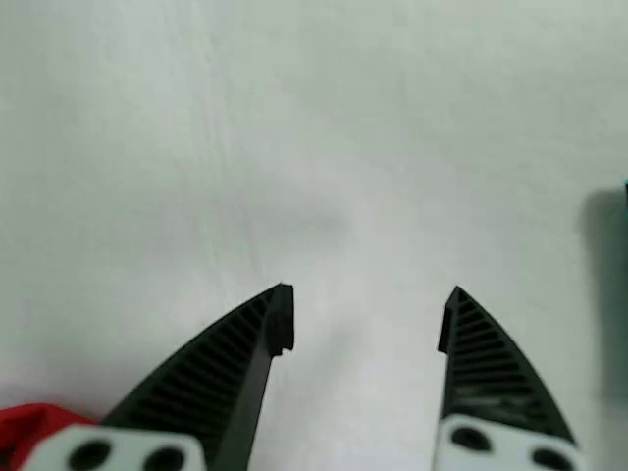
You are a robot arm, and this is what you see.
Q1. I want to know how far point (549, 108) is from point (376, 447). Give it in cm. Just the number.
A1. 14.4

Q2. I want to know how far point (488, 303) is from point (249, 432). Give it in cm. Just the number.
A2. 10.7

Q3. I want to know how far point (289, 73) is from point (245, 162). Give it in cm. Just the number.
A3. 3.6

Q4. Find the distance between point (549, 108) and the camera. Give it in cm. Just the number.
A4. 15.5

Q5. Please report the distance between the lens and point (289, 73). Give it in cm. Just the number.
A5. 16.2

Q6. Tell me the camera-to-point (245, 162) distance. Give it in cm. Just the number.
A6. 16.8

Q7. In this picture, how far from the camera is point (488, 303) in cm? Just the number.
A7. 16.6

